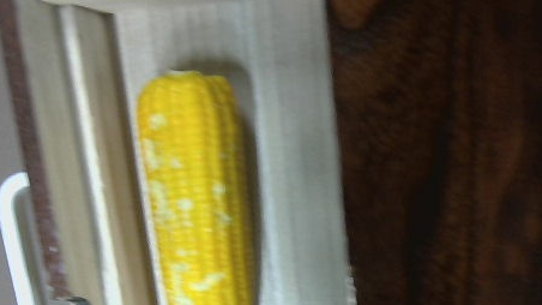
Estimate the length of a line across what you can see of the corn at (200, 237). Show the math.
Physical size ≈ 4.6 cm
Endpoints: (156, 243), (251, 232)
Apparent size = √((251 - 156)² + (243 - 232)²) = 96 px
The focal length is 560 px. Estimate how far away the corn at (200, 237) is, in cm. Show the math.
Depth = focal length × physical size / apparent size = 560 × 4.6 / 96 = 26.8 cm
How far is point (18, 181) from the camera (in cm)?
27.2
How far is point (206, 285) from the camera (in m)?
0.274
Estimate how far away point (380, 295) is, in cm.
23.8
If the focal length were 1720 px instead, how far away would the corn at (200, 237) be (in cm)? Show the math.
Depth = focal length × physical size / apparent size = 1720 × 4.6 / 96 = 82.4 cm
